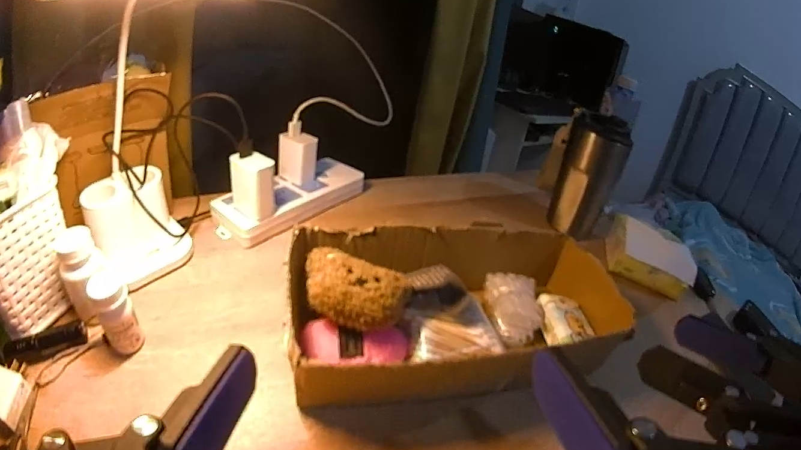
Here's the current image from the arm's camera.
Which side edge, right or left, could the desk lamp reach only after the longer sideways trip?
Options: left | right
right
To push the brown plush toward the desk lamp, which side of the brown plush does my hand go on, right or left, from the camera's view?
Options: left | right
right
